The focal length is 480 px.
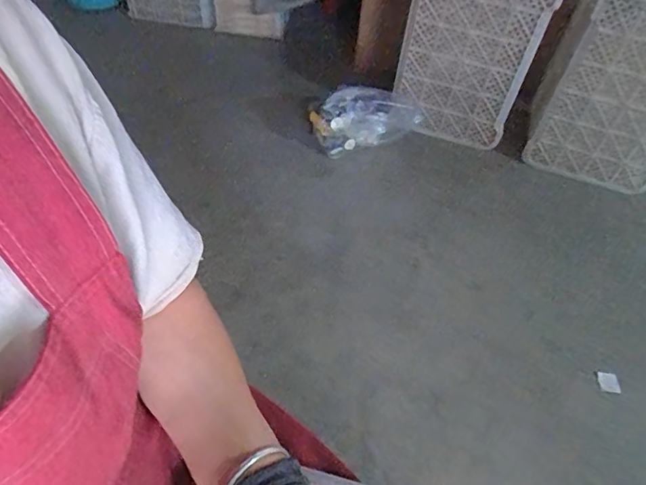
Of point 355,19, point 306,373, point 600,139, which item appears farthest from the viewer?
point 355,19

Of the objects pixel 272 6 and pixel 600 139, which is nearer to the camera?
pixel 600 139

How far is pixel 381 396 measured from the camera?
3.866 ft

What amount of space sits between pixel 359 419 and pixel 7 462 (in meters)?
1.05

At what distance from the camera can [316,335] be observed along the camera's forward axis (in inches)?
50.27

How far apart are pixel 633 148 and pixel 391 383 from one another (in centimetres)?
111.0

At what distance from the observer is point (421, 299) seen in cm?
134.8

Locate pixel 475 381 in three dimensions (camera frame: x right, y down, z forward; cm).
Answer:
(38.2, 34.8, 119.8)

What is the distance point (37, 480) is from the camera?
21.3cm

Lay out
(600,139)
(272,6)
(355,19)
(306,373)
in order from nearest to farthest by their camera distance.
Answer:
(306,373), (600,139), (355,19), (272,6)

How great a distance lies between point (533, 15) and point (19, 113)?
1.46 m

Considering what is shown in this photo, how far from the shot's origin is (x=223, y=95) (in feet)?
7.04

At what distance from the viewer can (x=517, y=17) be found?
1.35 meters

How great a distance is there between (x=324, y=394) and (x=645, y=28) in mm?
1266

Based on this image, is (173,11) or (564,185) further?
(173,11)

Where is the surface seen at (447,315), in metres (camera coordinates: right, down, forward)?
(0.340, 0.199, 1.310)

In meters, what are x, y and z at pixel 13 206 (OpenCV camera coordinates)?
(-0.136, -0.016, 0.210)

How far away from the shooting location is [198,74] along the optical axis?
214.7cm

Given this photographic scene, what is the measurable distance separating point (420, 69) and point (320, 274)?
0.76 meters

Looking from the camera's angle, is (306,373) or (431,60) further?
(431,60)

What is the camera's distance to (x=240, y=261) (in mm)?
1398

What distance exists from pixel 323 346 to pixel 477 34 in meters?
1.01

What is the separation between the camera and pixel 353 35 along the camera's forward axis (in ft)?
5.90
